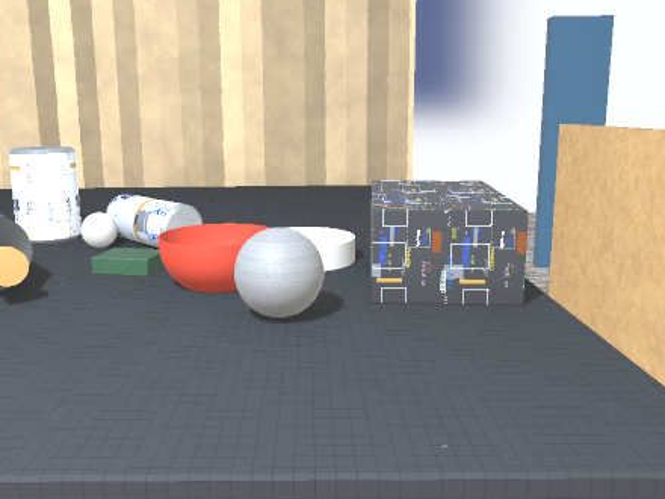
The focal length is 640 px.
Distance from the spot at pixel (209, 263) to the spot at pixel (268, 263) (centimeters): 9.2 cm
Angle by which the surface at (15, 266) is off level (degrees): 90 degrees
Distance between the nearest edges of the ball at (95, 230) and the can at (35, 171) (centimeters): 4.1 cm
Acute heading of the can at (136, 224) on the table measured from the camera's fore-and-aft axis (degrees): 46 degrees
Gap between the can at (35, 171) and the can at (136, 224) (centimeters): 3.9 cm
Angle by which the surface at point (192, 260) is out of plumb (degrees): 8 degrees
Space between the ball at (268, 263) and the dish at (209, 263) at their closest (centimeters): 2.6 cm
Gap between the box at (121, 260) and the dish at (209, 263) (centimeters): 2.4 cm
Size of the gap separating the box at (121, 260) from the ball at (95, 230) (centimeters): 6.7 cm
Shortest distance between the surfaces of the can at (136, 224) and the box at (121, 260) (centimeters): 3.5 cm
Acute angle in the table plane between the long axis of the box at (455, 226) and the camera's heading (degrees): 3 degrees
